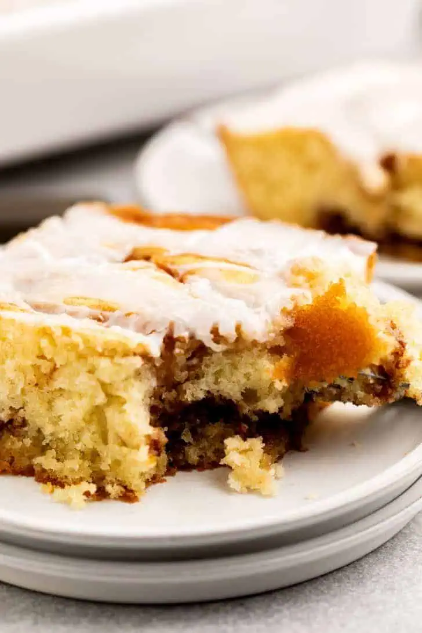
[request] longest dimension the cake crumb @ x=250, y=466
In cm, please. Round it. Return JSON.
[reply] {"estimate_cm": 2}
